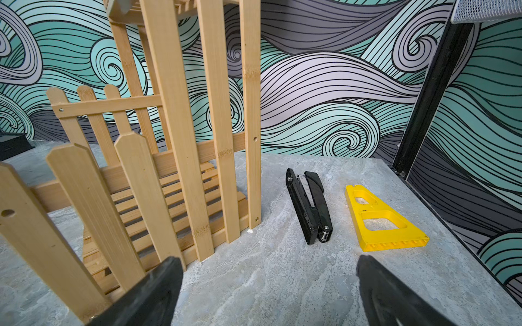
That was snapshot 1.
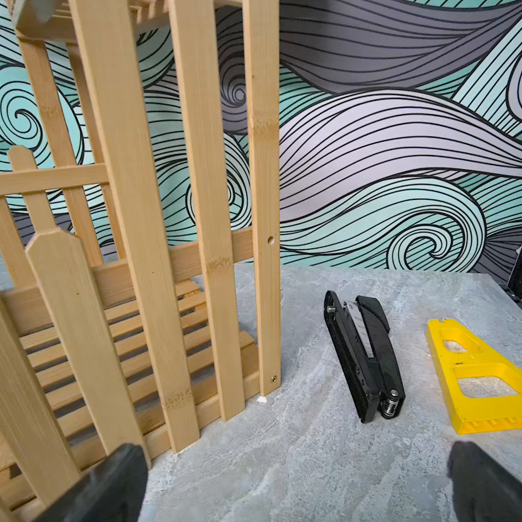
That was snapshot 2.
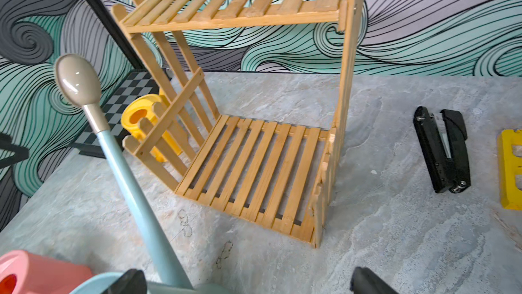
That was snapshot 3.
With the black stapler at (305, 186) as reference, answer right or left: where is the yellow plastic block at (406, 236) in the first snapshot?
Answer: Right.
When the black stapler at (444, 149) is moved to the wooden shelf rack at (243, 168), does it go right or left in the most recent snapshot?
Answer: Left.
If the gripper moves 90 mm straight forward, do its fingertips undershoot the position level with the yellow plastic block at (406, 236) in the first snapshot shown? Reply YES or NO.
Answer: YES.
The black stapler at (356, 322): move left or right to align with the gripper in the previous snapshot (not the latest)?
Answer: Left.
